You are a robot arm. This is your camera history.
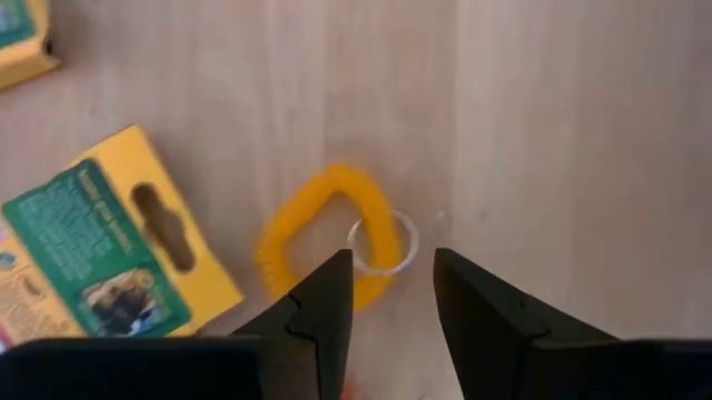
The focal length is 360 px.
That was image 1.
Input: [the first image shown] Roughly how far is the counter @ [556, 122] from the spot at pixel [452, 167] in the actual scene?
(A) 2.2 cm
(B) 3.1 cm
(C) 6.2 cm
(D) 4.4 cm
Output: (D) 4.4 cm
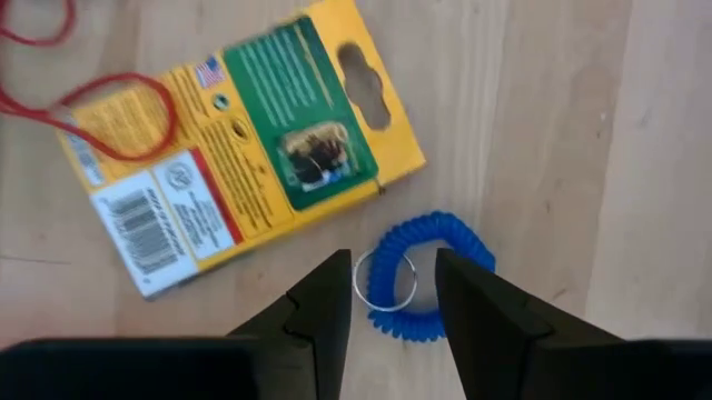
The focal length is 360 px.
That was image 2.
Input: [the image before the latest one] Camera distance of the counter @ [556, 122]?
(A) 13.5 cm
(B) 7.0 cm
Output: (A) 13.5 cm
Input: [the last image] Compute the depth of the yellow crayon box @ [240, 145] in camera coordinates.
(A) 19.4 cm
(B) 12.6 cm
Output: (B) 12.6 cm
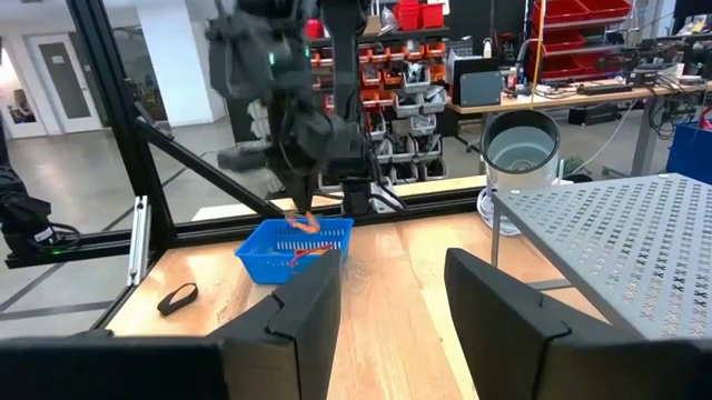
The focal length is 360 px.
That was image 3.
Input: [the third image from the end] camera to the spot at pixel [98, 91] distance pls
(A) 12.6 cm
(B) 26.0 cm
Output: (A) 12.6 cm
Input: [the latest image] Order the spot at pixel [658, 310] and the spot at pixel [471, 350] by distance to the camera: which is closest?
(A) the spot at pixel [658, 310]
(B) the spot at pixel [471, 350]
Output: (B) the spot at pixel [471, 350]
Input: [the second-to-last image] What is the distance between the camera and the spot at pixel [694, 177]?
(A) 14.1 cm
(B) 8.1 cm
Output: (A) 14.1 cm
